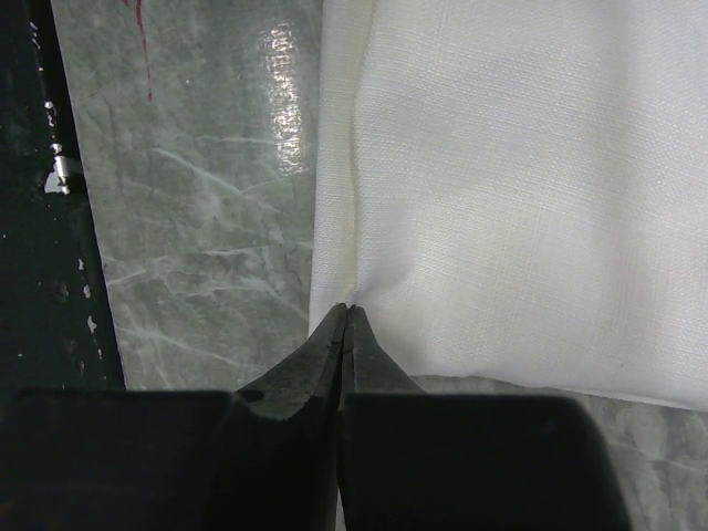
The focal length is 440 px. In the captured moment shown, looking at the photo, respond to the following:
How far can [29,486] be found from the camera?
3.0 cm

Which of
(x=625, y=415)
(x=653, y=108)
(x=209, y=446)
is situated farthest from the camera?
(x=625, y=415)

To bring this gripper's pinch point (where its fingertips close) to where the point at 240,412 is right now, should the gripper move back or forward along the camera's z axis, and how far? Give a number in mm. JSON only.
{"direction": "back", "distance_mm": 113}

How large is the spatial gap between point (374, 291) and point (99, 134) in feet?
0.395

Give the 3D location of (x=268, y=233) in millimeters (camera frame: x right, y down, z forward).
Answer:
(-36, -11, 165)

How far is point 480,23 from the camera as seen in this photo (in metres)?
0.138

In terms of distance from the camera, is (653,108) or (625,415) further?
(625,415)

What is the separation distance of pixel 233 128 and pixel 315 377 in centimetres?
11.0

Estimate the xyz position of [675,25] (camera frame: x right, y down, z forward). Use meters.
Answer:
(0.096, -0.073, 0.133)

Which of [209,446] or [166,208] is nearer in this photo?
[209,446]

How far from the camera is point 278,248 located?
0.542 ft

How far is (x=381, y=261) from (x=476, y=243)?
0.111ft

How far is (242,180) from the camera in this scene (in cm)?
16.2

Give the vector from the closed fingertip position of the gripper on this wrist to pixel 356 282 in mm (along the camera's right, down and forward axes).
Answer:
(3, -12, 5)

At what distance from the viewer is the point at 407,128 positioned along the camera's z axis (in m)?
0.147

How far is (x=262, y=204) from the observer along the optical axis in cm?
16.3

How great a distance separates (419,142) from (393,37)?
0.114 feet

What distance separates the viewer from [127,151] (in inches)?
6.46

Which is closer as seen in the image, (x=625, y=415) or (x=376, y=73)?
(x=376, y=73)

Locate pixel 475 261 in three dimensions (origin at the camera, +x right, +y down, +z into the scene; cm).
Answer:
(4.0, -0.1, 15.3)

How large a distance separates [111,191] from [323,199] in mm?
84

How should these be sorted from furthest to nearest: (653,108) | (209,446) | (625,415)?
(625,415)
(653,108)
(209,446)

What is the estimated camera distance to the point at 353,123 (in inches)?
5.83

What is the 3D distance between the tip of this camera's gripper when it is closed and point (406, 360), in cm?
2.9

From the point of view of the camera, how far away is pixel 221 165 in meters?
0.162

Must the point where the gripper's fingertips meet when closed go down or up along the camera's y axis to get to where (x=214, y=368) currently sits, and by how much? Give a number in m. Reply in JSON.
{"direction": "down", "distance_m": 0.024}

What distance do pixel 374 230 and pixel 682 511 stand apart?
0.163 meters
